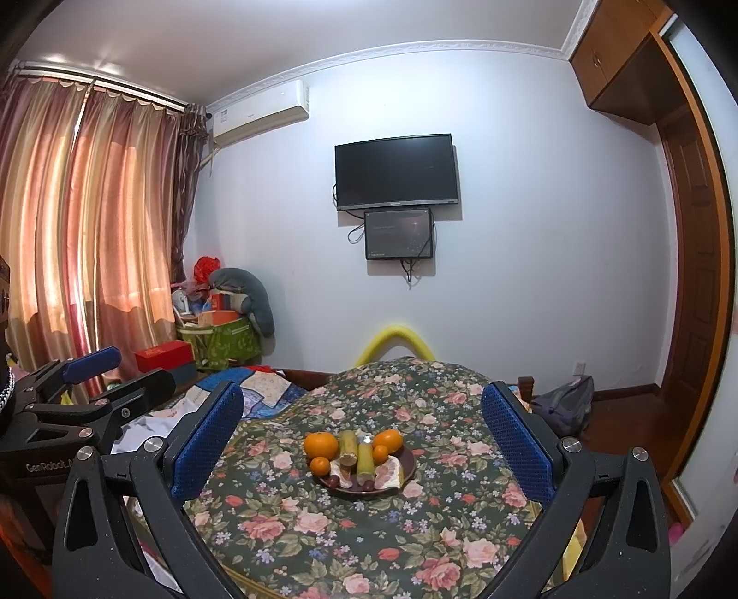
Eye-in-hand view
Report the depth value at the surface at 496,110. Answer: around 133.4 cm
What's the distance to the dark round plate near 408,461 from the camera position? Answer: around 48.8 cm
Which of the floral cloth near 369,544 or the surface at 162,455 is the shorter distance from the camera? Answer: the surface at 162,455
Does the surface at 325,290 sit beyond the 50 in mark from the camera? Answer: yep
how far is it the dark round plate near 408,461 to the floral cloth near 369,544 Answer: around 20.8 cm
